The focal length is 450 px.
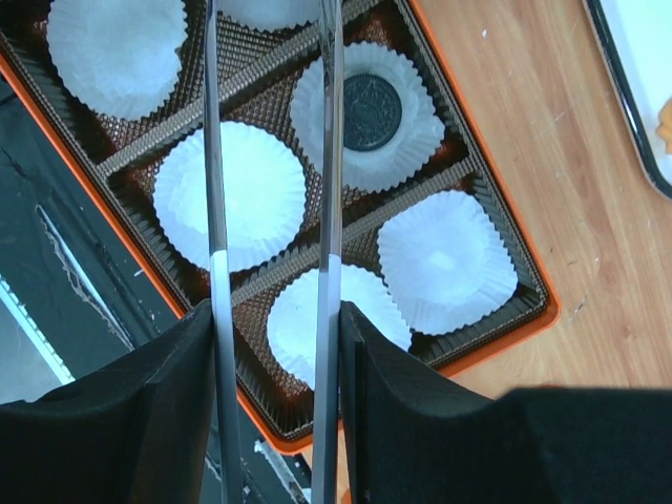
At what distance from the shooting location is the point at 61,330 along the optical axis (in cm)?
31.2

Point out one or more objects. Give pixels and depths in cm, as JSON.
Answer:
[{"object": "orange-rimmed box", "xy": [543, 305], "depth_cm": 28.6}]

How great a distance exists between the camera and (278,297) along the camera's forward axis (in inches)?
12.17

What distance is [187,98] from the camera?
0.26 metres

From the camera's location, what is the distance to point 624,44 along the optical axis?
288 mm

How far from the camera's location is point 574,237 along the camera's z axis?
326 mm

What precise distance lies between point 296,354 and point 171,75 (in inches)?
7.89

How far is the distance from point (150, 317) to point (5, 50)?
0.19 meters

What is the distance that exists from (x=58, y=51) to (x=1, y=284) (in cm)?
16.8

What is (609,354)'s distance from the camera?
1.157ft

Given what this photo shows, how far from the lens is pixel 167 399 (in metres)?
0.07

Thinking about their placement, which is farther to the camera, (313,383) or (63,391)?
(313,383)

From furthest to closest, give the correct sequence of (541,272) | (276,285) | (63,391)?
(276,285)
(541,272)
(63,391)

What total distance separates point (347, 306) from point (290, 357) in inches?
7.79

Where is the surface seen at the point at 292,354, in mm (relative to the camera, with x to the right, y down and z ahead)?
(-32, 73, 321)

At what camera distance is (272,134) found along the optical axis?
27.5 cm

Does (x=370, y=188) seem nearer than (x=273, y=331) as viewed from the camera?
Yes

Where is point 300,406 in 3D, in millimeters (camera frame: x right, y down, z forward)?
(-25, 109, 317)
